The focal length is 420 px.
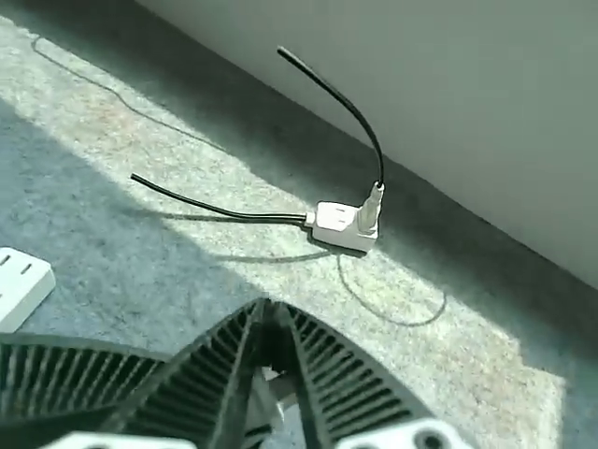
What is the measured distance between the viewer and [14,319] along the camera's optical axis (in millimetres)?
211

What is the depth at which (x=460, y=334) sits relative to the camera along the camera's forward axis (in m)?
0.303

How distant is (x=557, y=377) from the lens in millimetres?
307

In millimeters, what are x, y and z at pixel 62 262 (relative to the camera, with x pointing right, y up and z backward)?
(-142, -21, -242)

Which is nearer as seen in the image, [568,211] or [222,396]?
[222,396]

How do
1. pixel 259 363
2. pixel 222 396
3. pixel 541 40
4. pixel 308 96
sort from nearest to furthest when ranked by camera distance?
pixel 222 396
pixel 259 363
pixel 541 40
pixel 308 96

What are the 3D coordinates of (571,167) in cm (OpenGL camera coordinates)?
(21.2, 4.6, -34.2)

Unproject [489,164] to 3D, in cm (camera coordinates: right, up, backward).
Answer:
(15.9, 5.4, -37.5)

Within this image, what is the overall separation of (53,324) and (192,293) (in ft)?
0.237

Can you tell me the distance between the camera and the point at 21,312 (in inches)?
8.41

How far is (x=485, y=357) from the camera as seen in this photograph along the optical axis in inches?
11.70

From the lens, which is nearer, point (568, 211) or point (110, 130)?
point (110, 130)

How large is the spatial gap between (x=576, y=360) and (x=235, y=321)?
32.0cm

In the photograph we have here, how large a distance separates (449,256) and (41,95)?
1.127 ft

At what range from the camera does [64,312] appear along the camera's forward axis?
22.6 cm

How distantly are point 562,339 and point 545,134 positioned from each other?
16.3 cm

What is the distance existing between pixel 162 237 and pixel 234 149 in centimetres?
10.8

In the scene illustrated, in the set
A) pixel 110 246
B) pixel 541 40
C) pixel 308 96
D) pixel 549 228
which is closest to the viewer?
pixel 110 246

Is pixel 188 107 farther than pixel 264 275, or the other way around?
pixel 188 107

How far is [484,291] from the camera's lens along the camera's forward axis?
13.32 inches

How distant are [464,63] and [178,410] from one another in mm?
340

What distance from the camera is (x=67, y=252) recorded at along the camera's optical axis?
9.72 inches

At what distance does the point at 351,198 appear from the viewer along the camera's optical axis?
0.357 m
